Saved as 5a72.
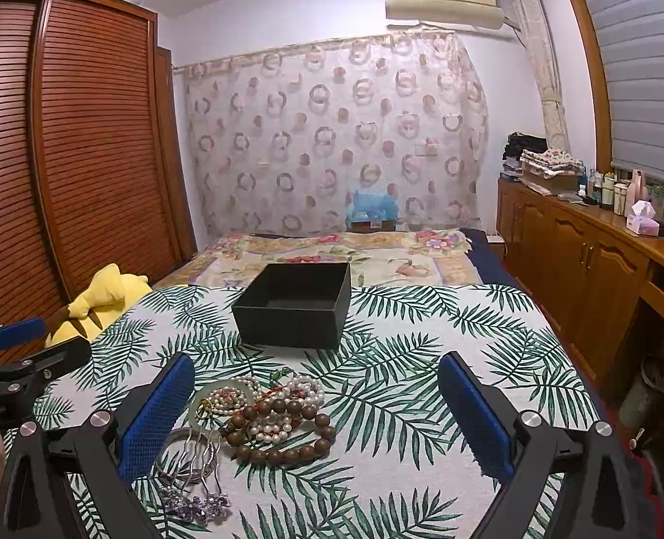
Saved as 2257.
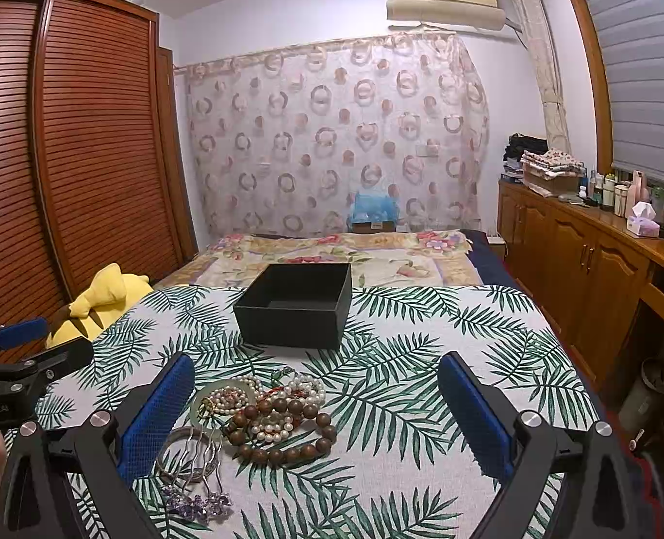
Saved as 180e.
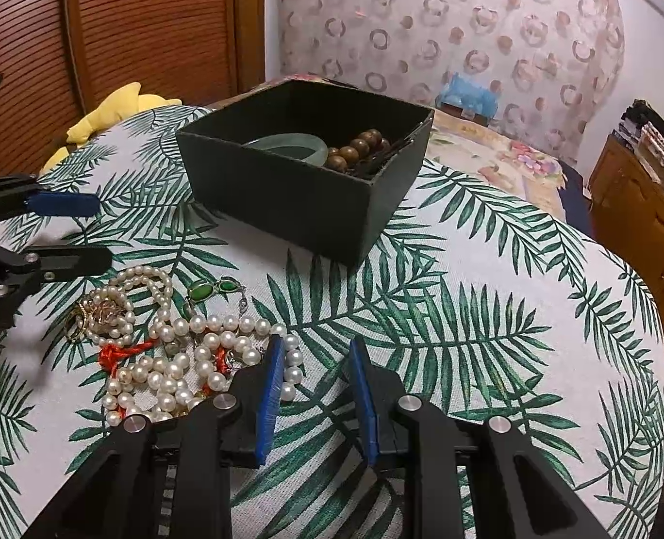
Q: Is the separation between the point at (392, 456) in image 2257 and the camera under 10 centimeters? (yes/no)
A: No.
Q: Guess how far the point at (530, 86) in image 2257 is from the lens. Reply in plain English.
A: The distance from the camera to the point at (530, 86) in image 2257 is 159 centimeters.
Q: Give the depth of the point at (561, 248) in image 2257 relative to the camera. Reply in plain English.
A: The camera is separated from the point at (561, 248) in image 2257 by 122 centimeters.
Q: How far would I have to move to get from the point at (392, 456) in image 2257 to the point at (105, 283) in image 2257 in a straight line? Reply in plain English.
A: The point at (392, 456) in image 2257 and the point at (105, 283) in image 2257 sit about 82 centimeters from each other.
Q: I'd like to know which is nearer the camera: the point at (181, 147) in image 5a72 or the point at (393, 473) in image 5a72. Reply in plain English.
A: Comparing the point at (181, 147) in image 5a72 and the point at (393, 473) in image 5a72, the smaller distance from the camera belongs to the point at (393, 473) in image 5a72.
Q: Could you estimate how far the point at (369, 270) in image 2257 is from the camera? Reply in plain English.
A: The point at (369, 270) in image 2257 has a depth from the camera of 122 centimeters.
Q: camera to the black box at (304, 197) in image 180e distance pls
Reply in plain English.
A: Looking through the camera, the black box at (304, 197) in image 180e is about 14 centimeters away.
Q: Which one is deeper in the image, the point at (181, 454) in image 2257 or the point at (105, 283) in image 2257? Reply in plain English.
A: As for the point at (105, 283) in image 2257 and the point at (181, 454) in image 2257, the farther away is the point at (105, 283) in image 2257.
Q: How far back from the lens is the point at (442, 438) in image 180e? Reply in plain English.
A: Seen from the camera, the point at (442, 438) in image 180e lies at a depth of 6 centimeters.
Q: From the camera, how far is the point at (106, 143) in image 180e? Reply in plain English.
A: The point at (106, 143) in image 180e has a depth from the camera of 27 centimeters.
